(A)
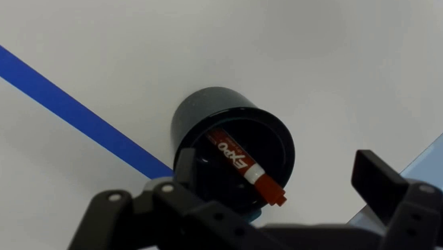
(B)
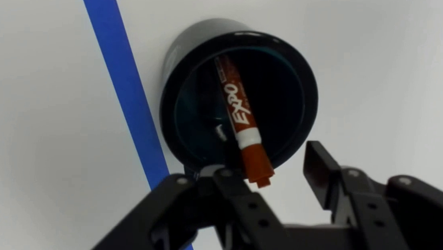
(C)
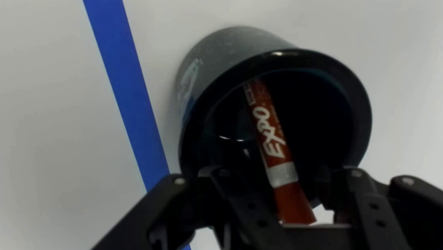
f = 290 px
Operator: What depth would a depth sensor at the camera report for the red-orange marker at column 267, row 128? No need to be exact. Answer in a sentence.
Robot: Judging by eye, the red-orange marker at column 267, row 128 is 0.17m from the camera.
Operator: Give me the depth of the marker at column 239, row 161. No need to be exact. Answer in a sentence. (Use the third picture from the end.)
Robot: Along the camera's viewing axis, the marker at column 239, row 161 is 0.26m out.
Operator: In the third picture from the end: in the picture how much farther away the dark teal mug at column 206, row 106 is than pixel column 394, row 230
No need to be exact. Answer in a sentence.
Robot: How much farther the dark teal mug at column 206, row 106 is than pixel column 394, row 230 from the camera: 0.17m.
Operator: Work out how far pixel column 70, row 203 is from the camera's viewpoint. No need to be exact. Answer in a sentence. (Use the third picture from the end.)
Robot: Judging by eye, pixel column 70, row 203 is 0.32m from the camera.
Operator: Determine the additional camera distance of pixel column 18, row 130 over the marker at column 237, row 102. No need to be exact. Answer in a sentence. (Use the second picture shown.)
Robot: Pixel column 18, row 130 is more remote from the camera than the marker at column 237, row 102 by 0.05m.
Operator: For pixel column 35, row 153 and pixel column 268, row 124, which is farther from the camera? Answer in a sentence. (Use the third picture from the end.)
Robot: Between pixel column 35, row 153 and pixel column 268, row 124, the one lying at greater depth is pixel column 35, row 153.
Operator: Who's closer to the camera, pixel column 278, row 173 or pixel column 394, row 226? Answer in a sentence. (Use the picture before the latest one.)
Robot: Comparing how far pixel column 278, row 173 and pixel column 394, row 226 are from the camera, the nearer is pixel column 394, row 226.
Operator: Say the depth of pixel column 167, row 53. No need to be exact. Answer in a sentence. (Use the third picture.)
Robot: The distance from the camera to pixel column 167, row 53 comes out to 0.21m.
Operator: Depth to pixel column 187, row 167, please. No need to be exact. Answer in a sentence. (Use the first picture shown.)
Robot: Seen from the camera, pixel column 187, row 167 lies at a depth of 0.13m.
